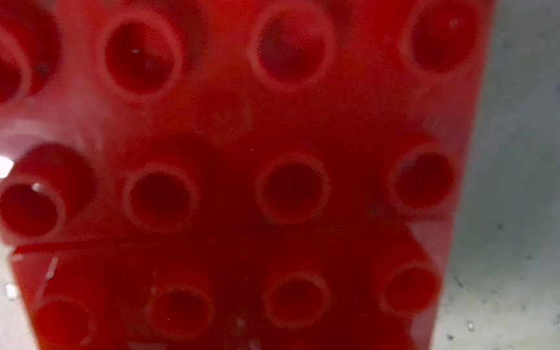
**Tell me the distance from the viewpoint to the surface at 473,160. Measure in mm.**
97 millimetres

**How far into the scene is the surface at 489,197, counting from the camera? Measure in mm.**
102 millimetres

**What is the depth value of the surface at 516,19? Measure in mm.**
85 millimetres

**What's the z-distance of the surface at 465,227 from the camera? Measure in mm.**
104 millimetres

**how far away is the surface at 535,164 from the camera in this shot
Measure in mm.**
100 millimetres

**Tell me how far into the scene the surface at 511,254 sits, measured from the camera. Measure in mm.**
110 millimetres

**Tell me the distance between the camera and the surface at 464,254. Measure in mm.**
108 millimetres

